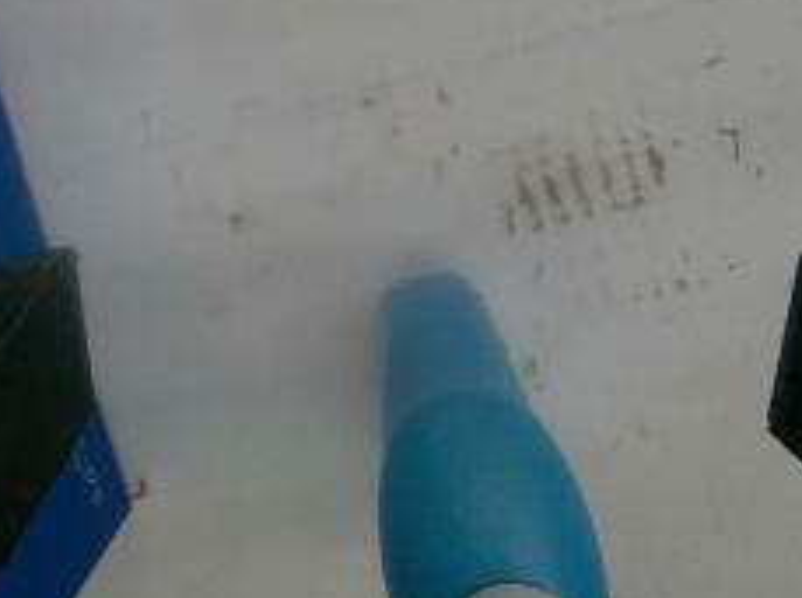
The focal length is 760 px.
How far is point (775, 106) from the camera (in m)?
0.32
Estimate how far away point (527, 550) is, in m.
0.17
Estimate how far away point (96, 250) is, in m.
0.33
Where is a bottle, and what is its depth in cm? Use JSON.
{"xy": [478, 473], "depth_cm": 17.9}
